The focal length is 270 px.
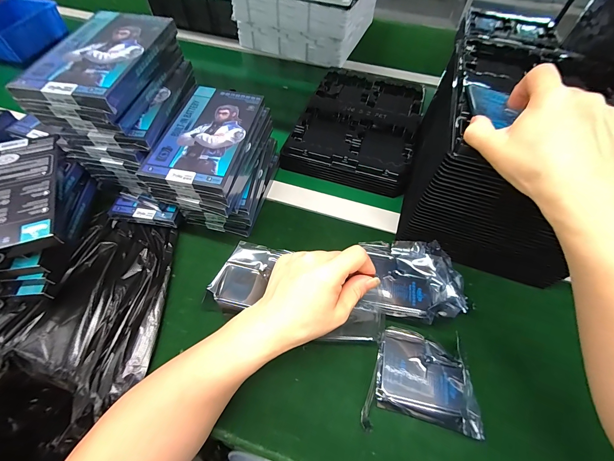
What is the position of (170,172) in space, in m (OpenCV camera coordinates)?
(-0.144, -0.061, 0.292)

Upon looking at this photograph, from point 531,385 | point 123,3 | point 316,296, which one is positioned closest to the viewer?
point 316,296

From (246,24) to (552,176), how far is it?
0.759 metres

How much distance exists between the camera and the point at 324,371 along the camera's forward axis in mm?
308

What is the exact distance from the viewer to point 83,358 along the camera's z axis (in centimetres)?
30.5

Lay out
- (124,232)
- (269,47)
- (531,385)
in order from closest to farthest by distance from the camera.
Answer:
(531,385) < (124,232) < (269,47)

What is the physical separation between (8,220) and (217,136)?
8.83 inches

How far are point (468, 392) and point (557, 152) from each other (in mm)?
244

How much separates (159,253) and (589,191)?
0.445 meters

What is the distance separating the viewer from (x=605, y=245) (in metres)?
0.179

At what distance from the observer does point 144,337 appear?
0.319 m

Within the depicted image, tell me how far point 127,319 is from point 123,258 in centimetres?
9.1

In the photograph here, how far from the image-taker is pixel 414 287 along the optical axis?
0.347m

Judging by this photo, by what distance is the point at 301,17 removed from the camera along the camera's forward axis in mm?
623

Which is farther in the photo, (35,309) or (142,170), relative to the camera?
(35,309)

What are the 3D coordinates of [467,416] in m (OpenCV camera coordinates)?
(0.164, 0.189, 0.280)

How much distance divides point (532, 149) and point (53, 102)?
1.382 ft

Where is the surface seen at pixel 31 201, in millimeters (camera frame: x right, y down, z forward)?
(-292, -30, 292)

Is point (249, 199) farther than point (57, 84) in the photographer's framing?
Yes

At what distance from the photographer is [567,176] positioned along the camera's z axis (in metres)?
0.195

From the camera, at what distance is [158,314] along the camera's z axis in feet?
1.105

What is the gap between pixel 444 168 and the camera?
0.288 metres
